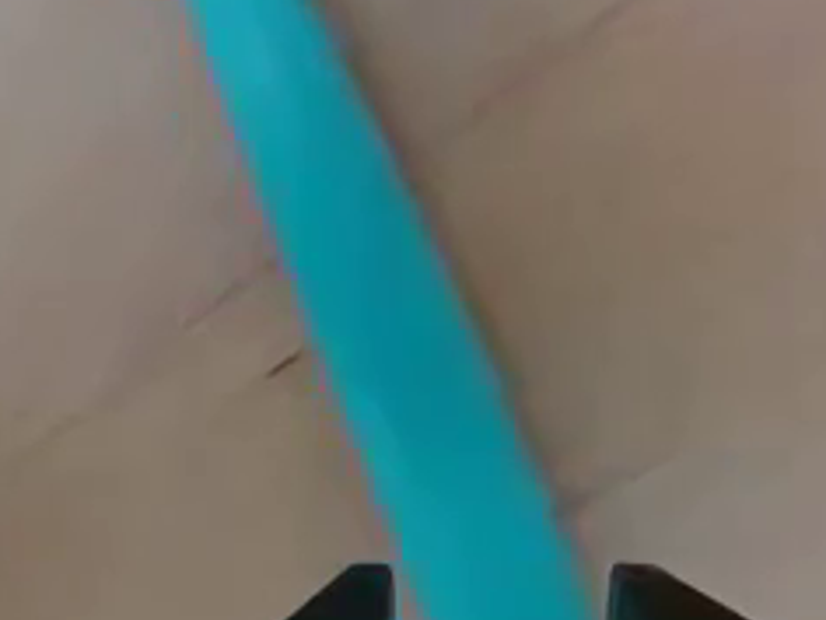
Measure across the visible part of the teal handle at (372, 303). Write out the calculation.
Actual size: about 1.7 cm
Endpoints: (314, 328), (446, 272)
Apparent size = sqrt((446 - 314)^2 + (328 - 272)^2) = 143 px
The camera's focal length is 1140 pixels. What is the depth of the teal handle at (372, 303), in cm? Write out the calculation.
Depth = focal length * actual size / apparent size = 1140 * 1.7 / 143 = 13.6 cm
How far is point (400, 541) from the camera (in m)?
0.140
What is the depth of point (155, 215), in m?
0.135
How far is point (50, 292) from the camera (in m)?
0.138
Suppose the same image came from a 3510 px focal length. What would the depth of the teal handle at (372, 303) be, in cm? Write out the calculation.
Depth = focal length * actual size / apparent size = 3510 * 1.7 / 143 = 41.7 cm
